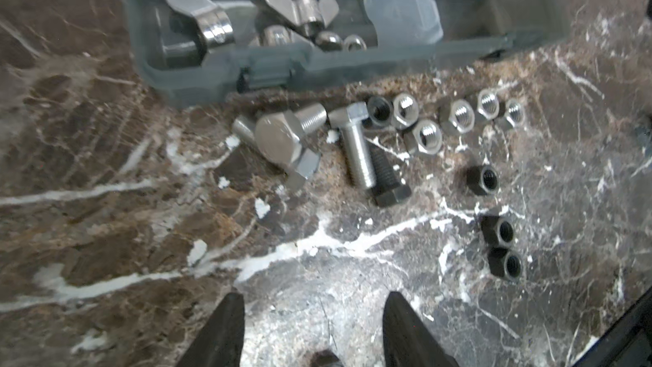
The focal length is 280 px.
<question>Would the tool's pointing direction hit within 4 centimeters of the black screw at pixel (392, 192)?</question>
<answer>No</answer>
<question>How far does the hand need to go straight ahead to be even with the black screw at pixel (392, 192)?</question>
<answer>8.0 centimeters</answer>
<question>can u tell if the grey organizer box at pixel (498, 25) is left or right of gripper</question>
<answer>Right</answer>
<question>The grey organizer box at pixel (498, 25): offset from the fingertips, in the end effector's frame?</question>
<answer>Right by 17.5 centimeters; up by 6.7 centimeters; forward by 21.8 centimeters</answer>
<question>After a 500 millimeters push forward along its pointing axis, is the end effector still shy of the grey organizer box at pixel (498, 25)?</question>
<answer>No</answer>
